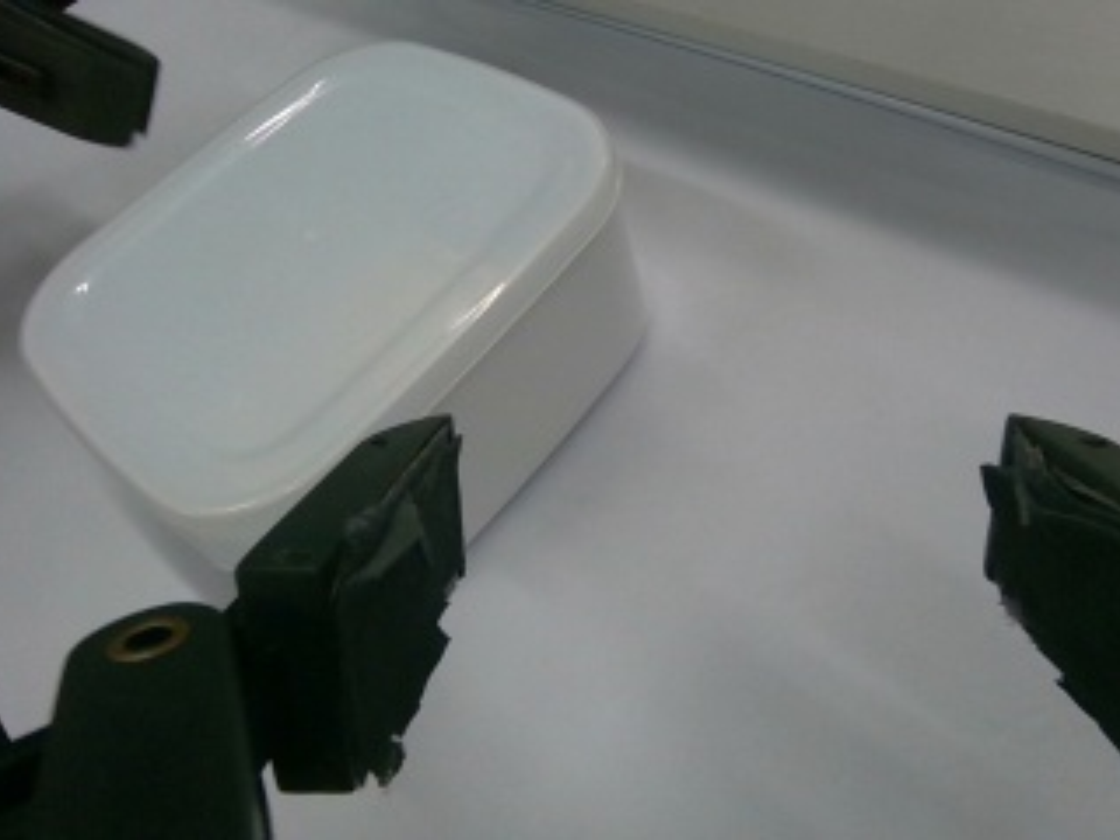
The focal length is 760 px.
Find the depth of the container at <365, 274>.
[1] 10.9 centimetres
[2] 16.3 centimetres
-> [2]
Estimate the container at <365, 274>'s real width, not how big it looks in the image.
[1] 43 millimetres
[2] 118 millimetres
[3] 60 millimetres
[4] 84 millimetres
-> [2]
